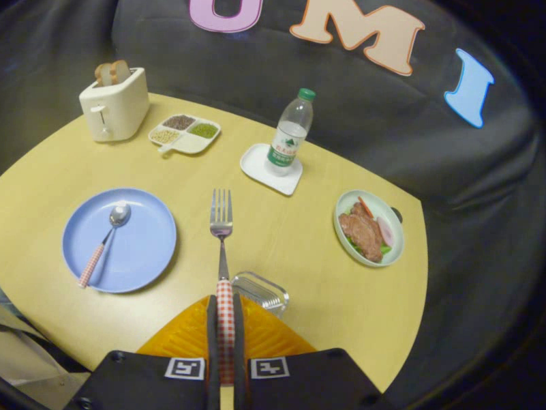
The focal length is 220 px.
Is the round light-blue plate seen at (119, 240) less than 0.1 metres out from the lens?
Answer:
nope
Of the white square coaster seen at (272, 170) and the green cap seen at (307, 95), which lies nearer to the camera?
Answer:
The green cap, I think.
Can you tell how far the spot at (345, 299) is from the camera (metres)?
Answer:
Approximately 0.380 metres.
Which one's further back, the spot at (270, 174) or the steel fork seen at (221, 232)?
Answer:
The spot at (270, 174), it's more distant.
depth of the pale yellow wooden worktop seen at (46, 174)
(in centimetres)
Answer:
The pale yellow wooden worktop seen at (46, 174) sits about 33.8 centimetres away.
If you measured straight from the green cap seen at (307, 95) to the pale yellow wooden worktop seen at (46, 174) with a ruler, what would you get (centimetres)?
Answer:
approx 65.0 centimetres
